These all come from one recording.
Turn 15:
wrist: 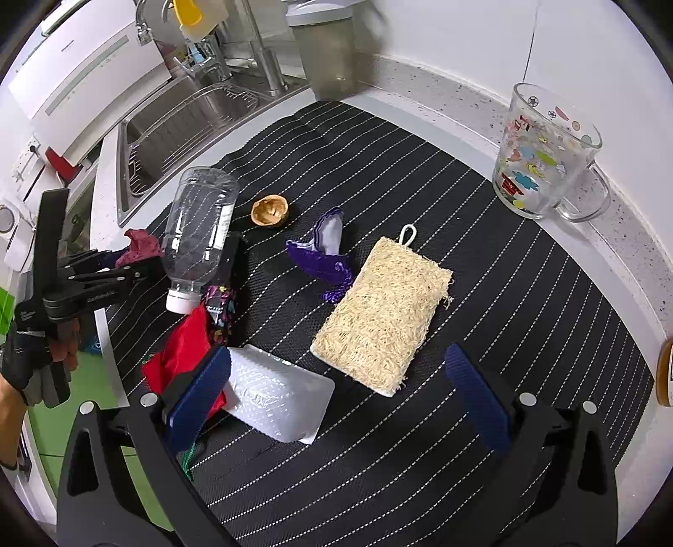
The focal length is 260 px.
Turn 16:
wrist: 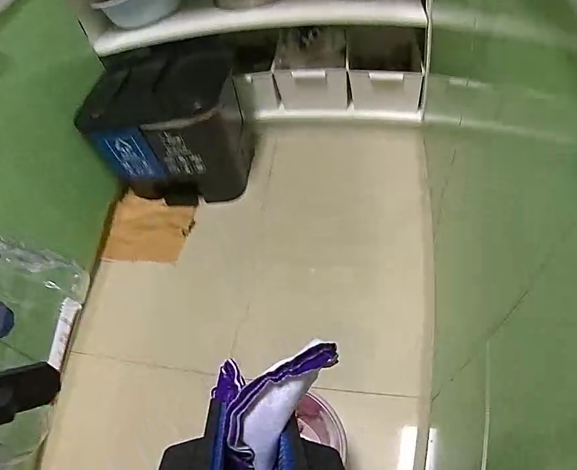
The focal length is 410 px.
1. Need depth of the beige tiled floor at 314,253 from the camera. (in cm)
102.9
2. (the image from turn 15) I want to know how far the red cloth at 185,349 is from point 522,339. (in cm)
26.6
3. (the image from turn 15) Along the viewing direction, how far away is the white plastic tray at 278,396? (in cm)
13.6
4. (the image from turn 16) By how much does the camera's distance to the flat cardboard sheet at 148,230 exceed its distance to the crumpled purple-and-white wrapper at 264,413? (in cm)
105.0
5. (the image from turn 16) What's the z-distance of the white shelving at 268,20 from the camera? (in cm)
95.8
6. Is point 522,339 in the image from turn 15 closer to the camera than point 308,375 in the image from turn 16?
No.
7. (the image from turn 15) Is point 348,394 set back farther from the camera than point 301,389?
Yes.
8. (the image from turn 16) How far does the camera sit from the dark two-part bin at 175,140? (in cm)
95.9
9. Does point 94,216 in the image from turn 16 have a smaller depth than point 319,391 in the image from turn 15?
No.
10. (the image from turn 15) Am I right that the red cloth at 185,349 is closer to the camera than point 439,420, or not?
No.
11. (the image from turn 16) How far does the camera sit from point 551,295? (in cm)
27.1
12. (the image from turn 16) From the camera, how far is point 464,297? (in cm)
58.1
